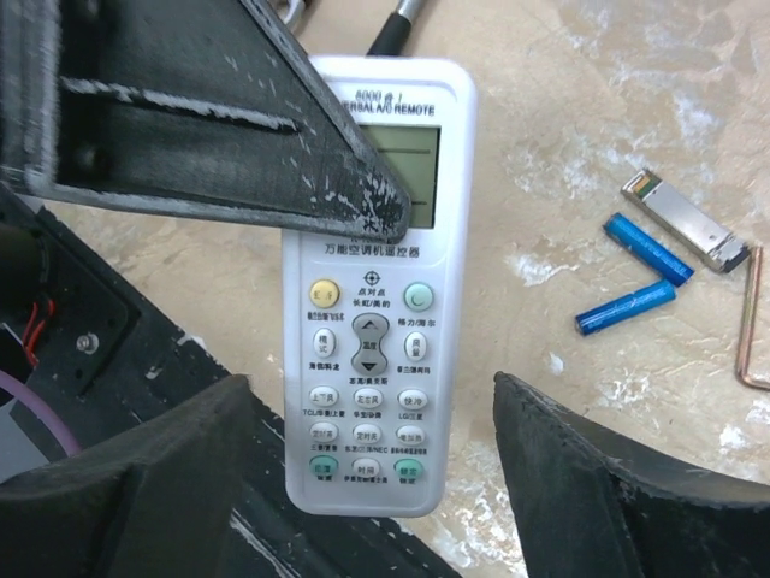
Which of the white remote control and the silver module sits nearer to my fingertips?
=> the white remote control
